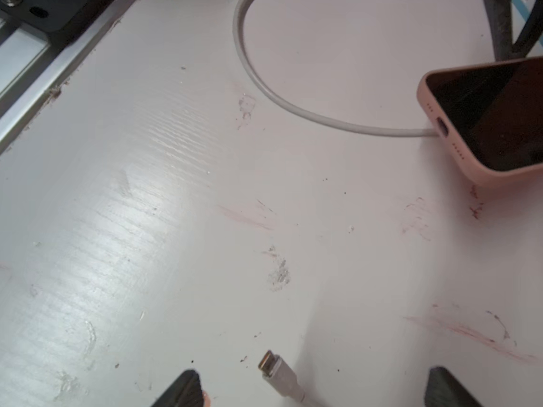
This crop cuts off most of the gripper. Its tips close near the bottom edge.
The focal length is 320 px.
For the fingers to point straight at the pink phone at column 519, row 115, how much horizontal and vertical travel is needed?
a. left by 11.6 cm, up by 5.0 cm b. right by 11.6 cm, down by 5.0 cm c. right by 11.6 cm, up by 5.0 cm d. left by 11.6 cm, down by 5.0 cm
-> c. right by 11.6 cm, up by 5.0 cm
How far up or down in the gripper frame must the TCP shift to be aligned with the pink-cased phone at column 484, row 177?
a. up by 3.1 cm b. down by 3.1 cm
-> a. up by 3.1 cm
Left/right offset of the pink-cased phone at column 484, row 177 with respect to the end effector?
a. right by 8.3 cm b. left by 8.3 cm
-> a. right by 8.3 cm
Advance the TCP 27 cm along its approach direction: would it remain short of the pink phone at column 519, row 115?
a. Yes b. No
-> b. No
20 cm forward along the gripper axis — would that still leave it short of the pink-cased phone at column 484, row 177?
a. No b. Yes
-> a. No
